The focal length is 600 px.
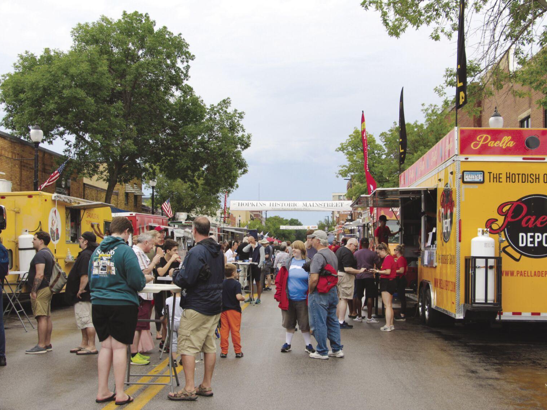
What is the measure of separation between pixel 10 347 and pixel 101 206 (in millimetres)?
7818

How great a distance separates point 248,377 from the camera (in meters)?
7.54

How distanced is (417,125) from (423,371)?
3041 cm

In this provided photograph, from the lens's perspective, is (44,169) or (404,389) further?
(44,169)

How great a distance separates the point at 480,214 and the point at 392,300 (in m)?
11.0

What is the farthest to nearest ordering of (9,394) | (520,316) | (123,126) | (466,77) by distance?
(123,126), (466,77), (520,316), (9,394)

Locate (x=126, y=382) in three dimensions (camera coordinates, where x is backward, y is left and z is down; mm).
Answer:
(-6999, 1711, 2057)

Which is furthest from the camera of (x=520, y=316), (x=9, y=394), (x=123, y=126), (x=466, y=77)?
(x=123, y=126)

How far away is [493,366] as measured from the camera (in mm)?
8457

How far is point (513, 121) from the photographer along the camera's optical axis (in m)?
28.6

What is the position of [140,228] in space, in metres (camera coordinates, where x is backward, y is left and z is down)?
(-24.97, 5.49, 0.99)

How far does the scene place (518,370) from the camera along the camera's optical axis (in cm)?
816

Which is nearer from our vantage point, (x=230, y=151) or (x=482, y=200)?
(x=482, y=200)

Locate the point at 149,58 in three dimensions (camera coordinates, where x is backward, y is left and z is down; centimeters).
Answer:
(-2773, 572, -673)

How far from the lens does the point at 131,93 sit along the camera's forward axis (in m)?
28.2

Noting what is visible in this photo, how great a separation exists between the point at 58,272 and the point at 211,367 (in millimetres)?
3735

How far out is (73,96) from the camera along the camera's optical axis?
2493cm

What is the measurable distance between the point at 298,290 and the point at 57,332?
16.4 ft

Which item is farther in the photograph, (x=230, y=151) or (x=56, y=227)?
(x=230, y=151)

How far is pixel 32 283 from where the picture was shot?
8.95 m

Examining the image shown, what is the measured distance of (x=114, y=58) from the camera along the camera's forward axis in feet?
89.8

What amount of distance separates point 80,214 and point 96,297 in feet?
37.6

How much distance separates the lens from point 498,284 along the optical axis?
9.64 metres
